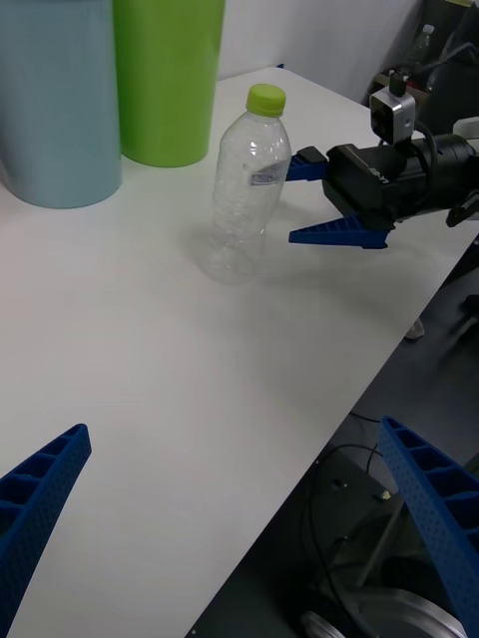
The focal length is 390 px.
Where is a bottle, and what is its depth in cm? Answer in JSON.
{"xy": [244, 190], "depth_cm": 35.6}
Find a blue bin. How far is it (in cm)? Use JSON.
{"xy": [55, 101], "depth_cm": 39.7}
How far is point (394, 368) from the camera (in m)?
1.401
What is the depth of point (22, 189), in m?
0.479
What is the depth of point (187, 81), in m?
0.502
